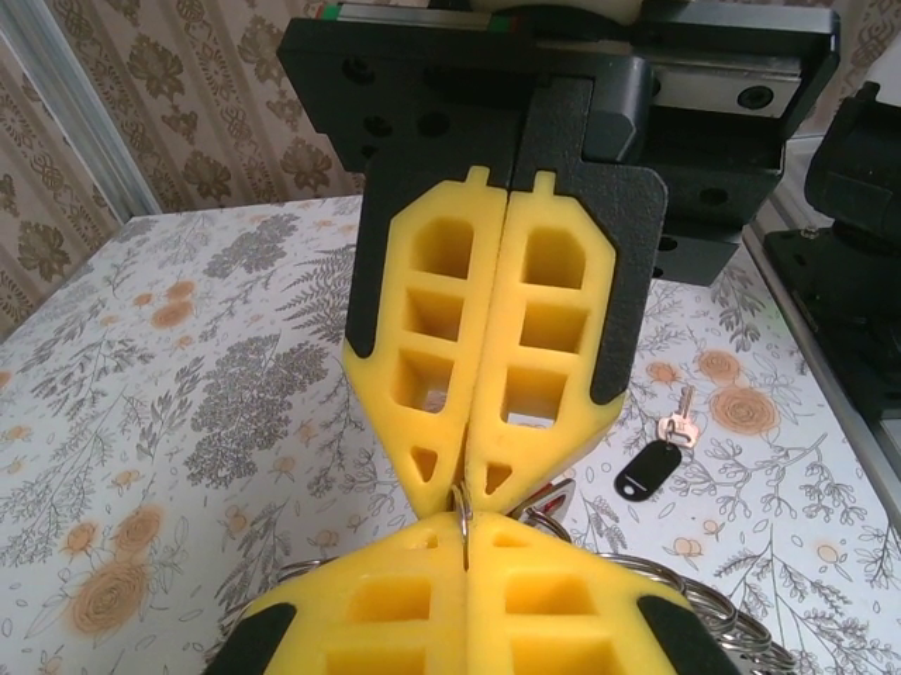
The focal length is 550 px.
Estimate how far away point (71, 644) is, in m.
0.300
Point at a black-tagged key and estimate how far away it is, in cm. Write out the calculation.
Location: (642, 477)
Edge pixels: (634, 457), (662, 484)
Apparent size = sqrt((662 - 634)**2 + (484 - 457)**2) = 39 px
True size ~ 2.2 cm
Depth = focal length * true size / apparent size = 550 * 2.2 / 39 = 31.0 cm
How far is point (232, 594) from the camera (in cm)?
30.8
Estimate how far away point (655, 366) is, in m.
0.388
